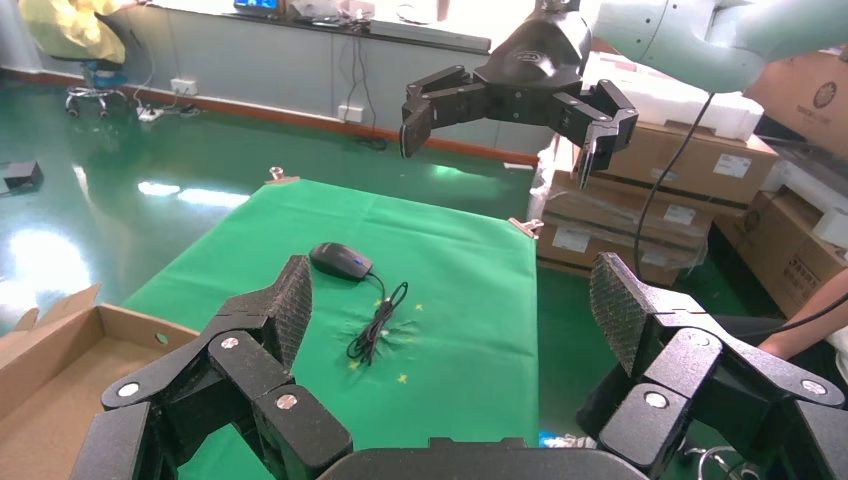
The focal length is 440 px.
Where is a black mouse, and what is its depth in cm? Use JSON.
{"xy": [340, 261], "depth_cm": 67.9}
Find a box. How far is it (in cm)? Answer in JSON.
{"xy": [60, 365], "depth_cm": 49.7}
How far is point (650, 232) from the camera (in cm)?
177.9
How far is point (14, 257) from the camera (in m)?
1.72
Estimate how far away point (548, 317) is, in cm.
175.5
